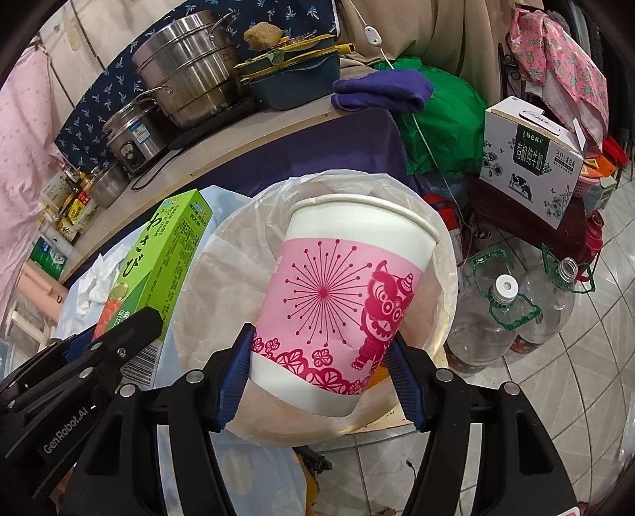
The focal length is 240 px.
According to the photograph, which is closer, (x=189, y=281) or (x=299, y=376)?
(x=299, y=376)

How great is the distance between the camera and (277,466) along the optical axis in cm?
21.3

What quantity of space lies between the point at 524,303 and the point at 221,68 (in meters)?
0.906

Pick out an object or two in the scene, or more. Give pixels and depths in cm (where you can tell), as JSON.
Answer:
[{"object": "milk carton box", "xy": [532, 159]}, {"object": "wasabi box", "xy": [167, 262], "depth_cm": 13.4}]

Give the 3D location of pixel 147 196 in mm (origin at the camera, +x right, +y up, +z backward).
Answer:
(-407, 167, -460)

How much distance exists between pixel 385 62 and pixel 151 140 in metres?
0.813

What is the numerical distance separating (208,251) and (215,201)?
0.563 feet

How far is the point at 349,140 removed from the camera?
513 mm

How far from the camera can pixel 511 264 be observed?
83.8 centimetres

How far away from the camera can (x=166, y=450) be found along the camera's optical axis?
155 millimetres

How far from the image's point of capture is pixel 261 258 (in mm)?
301

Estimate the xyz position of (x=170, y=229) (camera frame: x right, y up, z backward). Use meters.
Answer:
(-0.098, 0.025, -0.140)

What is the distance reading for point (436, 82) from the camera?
0.499 m

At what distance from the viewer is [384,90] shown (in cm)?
32.0

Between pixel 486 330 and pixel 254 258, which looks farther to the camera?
pixel 486 330

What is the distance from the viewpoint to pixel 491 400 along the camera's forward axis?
0.060 metres

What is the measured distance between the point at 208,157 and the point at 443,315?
48.8 centimetres

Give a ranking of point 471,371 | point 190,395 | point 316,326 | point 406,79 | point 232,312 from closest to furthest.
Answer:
point 190,395
point 316,326
point 232,312
point 406,79
point 471,371
